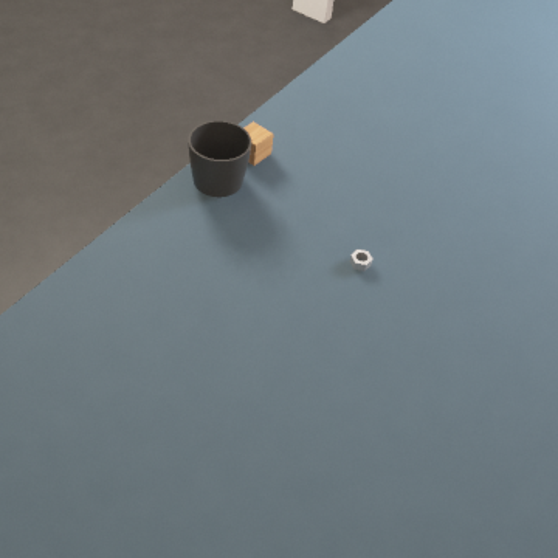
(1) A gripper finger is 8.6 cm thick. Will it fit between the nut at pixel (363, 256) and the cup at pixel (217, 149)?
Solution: yes
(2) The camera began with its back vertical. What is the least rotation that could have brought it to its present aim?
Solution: approx. 49°
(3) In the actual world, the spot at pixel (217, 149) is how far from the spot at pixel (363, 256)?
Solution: approx. 20.8 cm
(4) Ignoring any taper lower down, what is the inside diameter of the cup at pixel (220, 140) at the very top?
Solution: approx. 6.3 cm
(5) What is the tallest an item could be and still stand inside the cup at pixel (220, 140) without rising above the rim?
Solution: approx. 5.2 cm
